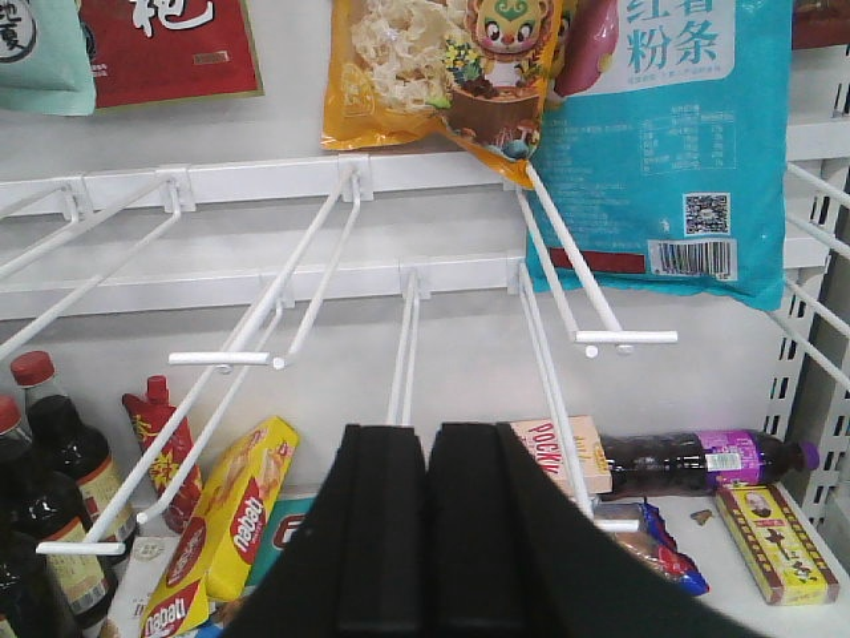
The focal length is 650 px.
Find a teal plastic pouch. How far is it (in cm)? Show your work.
Location: (659, 160)
Edges: (540, 146), (784, 155)
Apparent size = √((784 - 540)² + (155 - 146)²) = 244 px
Physical size ≈ 15.7 cm
Distance from the camera = focal length × physical size / apparent size = 650 × 15.7 / 244 = 41.8 cm
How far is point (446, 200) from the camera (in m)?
0.57
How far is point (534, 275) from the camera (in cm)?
56.0
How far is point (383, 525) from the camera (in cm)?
8.8
